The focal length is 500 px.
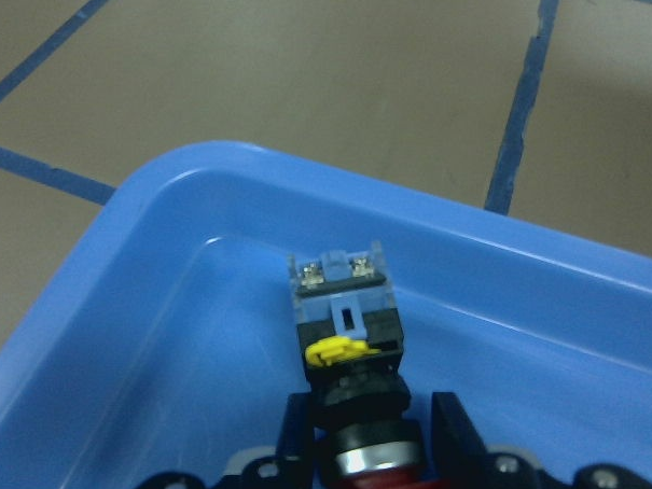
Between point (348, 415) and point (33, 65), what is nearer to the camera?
point (348, 415)

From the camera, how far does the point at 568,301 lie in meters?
0.17

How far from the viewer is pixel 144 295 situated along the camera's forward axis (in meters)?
0.17

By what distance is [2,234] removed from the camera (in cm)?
21.1

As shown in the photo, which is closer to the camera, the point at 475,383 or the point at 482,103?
the point at 475,383

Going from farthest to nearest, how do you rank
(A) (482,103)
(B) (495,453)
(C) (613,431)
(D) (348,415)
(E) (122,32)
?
(E) (122,32), (A) (482,103), (C) (613,431), (D) (348,415), (B) (495,453)

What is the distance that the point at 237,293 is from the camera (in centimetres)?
19.4

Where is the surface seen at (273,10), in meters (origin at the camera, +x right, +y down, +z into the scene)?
(-0.031, -0.138, 0.295)

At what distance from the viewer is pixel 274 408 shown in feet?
0.56

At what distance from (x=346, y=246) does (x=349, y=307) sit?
0.136 ft

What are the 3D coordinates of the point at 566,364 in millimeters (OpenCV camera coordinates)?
(86, 43, 178)

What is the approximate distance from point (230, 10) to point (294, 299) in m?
0.22

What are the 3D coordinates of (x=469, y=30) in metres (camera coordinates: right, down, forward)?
(0.082, -0.123, 0.286)

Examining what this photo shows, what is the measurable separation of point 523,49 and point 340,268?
0.646ft

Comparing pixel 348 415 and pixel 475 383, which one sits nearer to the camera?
pixel 348 415

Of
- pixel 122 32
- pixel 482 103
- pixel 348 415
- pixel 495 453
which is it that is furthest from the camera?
pixel 122 32

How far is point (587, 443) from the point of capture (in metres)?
0.16

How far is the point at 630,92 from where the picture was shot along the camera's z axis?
25.8 centimetres

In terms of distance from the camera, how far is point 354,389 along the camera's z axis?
0.456 feet

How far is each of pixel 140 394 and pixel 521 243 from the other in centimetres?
14.0

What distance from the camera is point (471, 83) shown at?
10.29 inches

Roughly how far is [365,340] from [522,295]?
66 mm

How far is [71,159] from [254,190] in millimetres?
105
